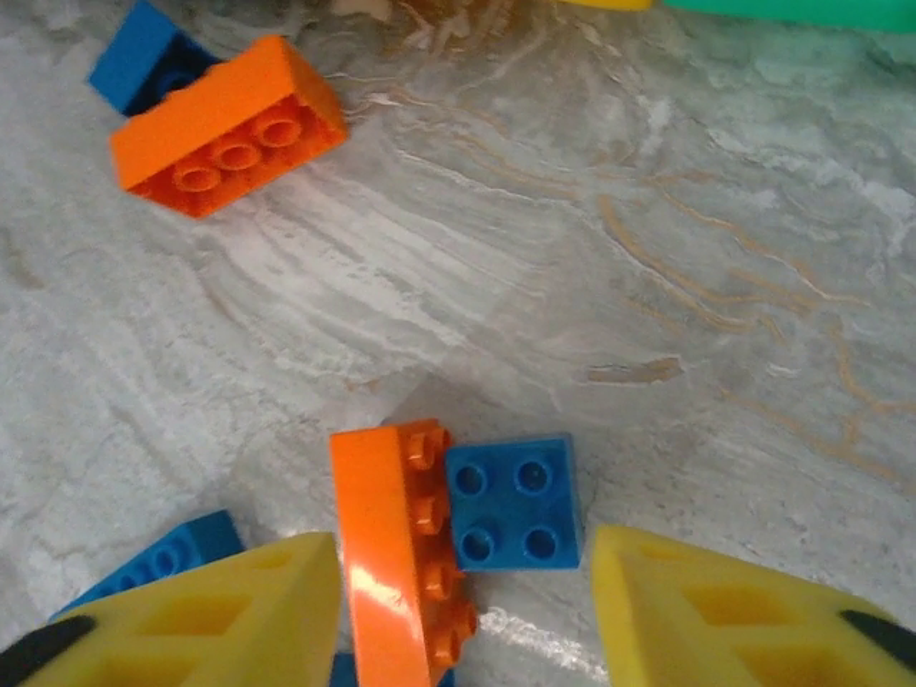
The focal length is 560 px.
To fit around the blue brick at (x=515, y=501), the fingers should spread 3.2 centimetres.
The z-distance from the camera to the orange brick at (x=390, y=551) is 13.6 centimetres.
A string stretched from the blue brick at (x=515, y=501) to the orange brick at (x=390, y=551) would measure 3.3 centimetres.
